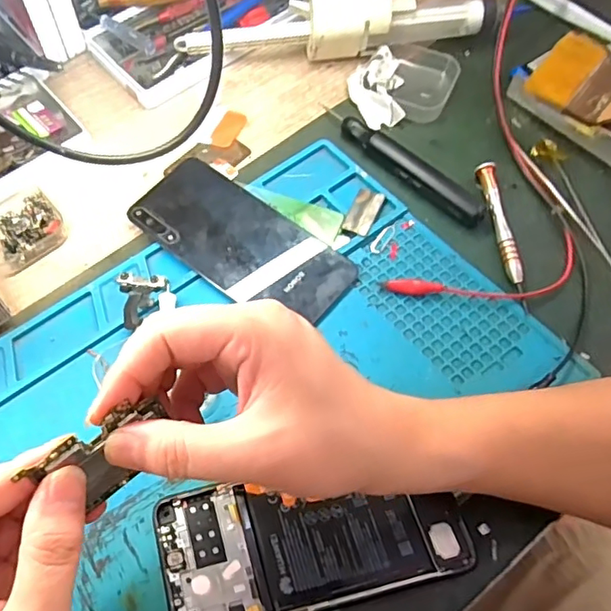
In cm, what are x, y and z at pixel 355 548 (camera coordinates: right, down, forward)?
(2.5, 12.6, 27.6)

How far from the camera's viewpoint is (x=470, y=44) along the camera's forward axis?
1.583 feet

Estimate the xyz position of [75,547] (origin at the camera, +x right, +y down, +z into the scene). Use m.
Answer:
(-0.084, 0.089, 0.180)

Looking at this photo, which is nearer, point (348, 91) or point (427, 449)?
point (427, 449)

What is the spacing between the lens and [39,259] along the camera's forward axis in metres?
0.37

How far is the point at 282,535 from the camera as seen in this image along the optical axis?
27.5 centimetres

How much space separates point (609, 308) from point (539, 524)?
150 millimetres

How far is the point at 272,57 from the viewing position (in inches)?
19.04

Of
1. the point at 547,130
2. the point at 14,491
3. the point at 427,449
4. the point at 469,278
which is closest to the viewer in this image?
the point at 14,491

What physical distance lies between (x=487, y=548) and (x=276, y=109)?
13.80 inches

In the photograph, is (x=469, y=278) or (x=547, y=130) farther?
(x=547, y=130)

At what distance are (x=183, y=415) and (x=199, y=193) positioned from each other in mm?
196

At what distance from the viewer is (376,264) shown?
377mm

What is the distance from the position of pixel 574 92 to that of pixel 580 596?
418 millimetres

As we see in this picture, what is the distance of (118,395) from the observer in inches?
7.78

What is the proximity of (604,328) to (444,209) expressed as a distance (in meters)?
0.12

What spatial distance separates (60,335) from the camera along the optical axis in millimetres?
335

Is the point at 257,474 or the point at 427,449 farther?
the point at 427,449

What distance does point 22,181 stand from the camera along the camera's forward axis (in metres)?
0.39

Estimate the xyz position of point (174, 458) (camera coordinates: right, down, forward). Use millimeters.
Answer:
(-49, 57, 191)

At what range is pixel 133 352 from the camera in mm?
199

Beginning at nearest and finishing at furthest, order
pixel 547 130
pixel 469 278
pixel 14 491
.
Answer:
pixel 14 491, pixel 469 278, pixel 547 130

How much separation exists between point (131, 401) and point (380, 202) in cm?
25.0
